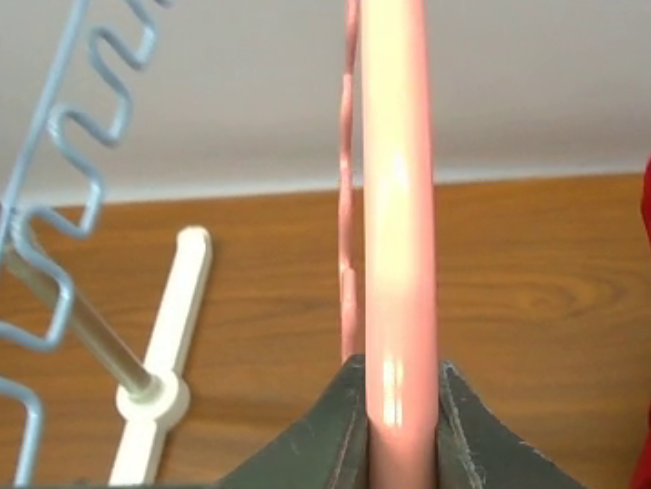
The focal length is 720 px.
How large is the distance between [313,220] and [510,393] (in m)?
0.285

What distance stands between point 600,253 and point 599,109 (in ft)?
0.457

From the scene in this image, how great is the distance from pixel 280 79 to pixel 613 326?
386mm

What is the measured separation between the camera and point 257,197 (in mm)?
805

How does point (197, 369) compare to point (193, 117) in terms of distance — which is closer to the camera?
point (197, 369)

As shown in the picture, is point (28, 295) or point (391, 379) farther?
point (28, 295)

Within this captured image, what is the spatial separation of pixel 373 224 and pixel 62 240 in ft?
2.558

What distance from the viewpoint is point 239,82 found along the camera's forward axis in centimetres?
71.4

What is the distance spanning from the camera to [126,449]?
62.6 cm

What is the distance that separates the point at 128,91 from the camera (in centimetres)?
74.1

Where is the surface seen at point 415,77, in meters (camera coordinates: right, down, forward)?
(0.015, -0.028, 0.121)

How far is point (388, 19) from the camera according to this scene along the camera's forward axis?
12.5cm

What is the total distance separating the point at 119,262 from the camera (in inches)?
31.17

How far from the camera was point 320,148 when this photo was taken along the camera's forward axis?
766 millimetres

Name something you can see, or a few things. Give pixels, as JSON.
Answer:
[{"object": "pink hanger", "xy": [399, 109]}]

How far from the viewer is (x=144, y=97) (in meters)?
0.744

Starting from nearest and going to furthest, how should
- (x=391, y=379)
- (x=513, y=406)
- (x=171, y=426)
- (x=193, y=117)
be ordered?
1. (x=391, y=379)
2. (x=513, y=406)
3. (x=171, y=426)
4. (x=193, y=117)

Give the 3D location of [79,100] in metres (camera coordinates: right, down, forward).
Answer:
(-0.245, -0.143, 0.758)
